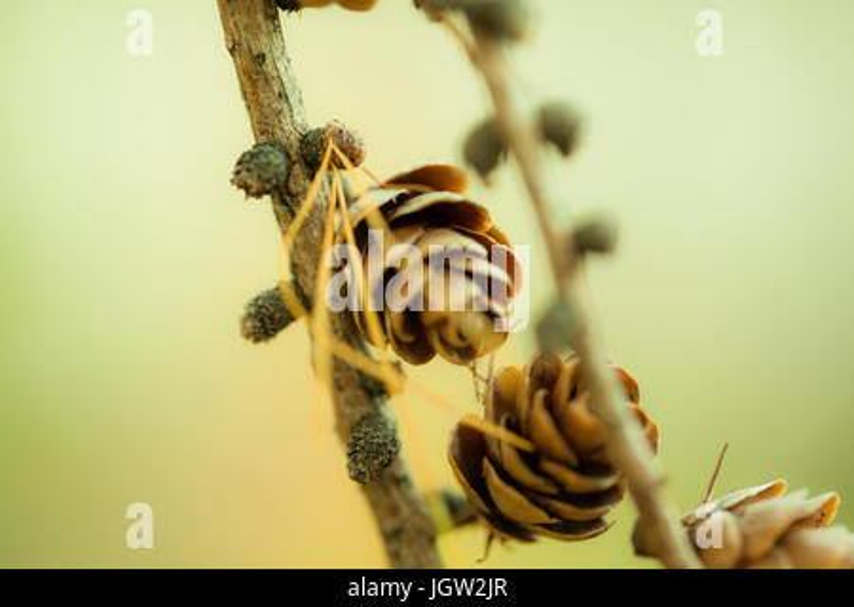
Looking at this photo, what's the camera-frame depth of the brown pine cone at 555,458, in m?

The camera is 0.119 metres from the brown pine cone at 555,458.

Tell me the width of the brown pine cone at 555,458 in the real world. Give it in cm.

Approximately 1.9 centimetres.

